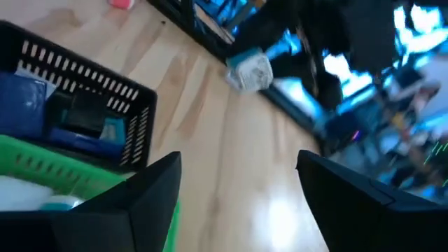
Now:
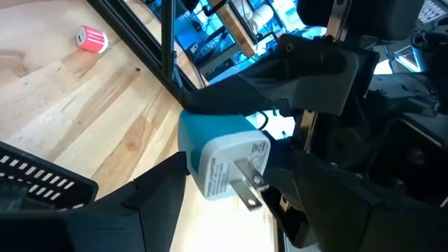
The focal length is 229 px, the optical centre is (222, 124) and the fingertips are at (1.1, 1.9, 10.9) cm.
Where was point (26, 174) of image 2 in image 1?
[104, 87]
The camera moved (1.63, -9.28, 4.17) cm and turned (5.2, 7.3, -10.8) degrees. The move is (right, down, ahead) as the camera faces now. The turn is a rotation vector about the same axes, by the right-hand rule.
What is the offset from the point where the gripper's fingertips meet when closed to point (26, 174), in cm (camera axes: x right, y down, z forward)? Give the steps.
In image 1: (104, 87)
Lens distortion: small
With the camera's turn undone = (104, 87) rotated by (-5.2, -7.3, 10.8) degrees = (75, 80)
Shift in y = 80 - 174 = -94 px
Pixels from centre = 80 - 124 = -44 px
Depth = (focal length · move down - pixels from centre · move ahead) / shift = (229 · (-9.28) - (-44) · 4.17) / (-94) = (-2125.12 - (-183.48)) / (-94) = -1941.64 / (-94) = 20.7 cm
Right of the camera ≈ -18.0 cm
Down from the camera ≈ 4.6 cm
Offset = (right, down, depth) - fingertips = (-18.0, 4.6, 20.7) - (1.1, 1.9, 10.9) = (-19.1, 2.7, 9.8) cm
Between the fingers? no
